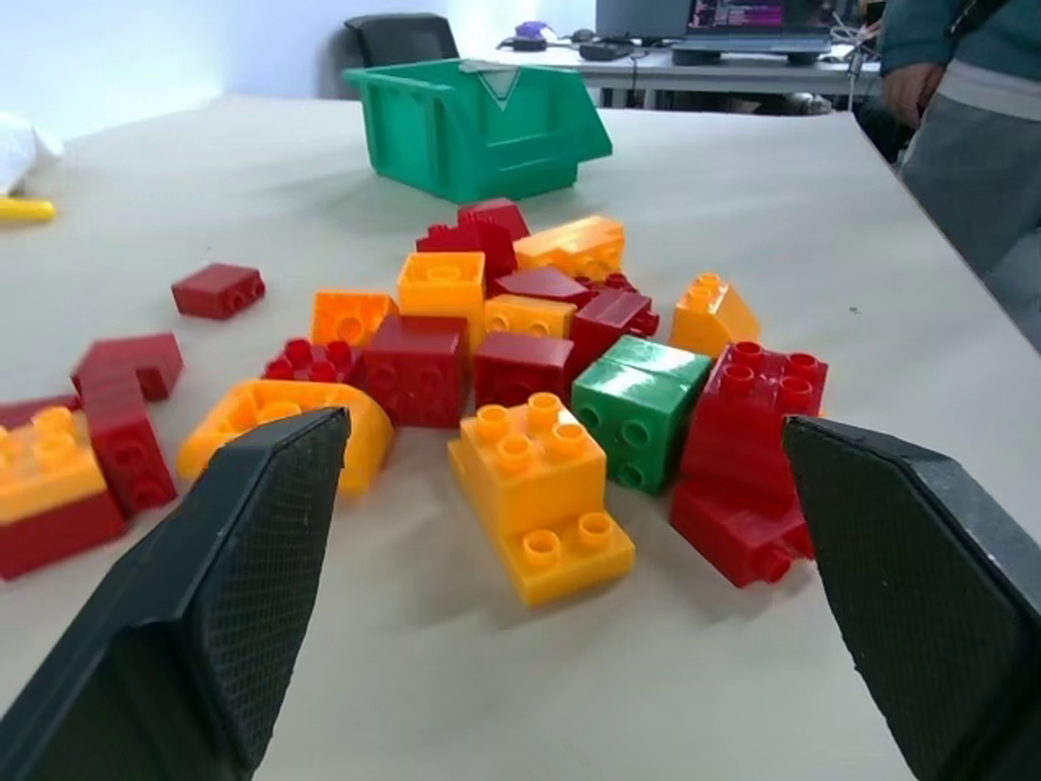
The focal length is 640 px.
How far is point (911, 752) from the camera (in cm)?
7.0
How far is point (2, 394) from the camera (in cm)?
24.8
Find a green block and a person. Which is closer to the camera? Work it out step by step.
Green block: at (640, 407), depth ≈ 17.9 cm
Person: at (976, 130), depth ≈ 90.4 cm
Comparison: 17.9 < 90.4
Closer: green block
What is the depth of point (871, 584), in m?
0.077
